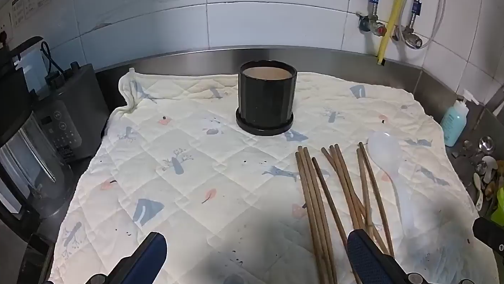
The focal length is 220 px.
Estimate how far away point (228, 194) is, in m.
0.311
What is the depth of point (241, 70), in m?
0.373
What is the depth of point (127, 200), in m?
0.293
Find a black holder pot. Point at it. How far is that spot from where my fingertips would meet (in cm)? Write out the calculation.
Where the fingertips would meet: pixel (255, 225), depth ≈ 13.1 cm
Black holder pot: pixel (266, 84), depth ≈ 33.3 cm
Ahead = object depth - fingertip depth = 33.3 - 13.1 = 20.2 cm
Right of the fingertips ≈ 1.7 cm
Down from the fingertips ≈ -16.6 cm
Distance = √(ahead² + right² + down²) = √(20.2² + 1.7² + (-16.6)²) = 26.2 cm
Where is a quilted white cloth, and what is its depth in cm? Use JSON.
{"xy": [175, 168], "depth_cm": 34.0}
